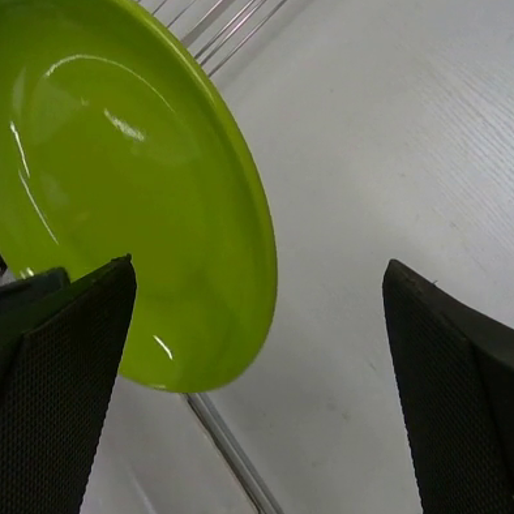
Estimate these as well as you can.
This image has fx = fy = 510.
With the gripper at the image centre, which of its sides is more likely to bump the lime green plate at <103, 151>, right or left?
A) left
B) right
Answer: A) left
If a hook dragged the lime green plate at <103, 151> horizontally until it lined up with the picture's centre, would it move right or left?
A) right
B) left
Answer: A) right
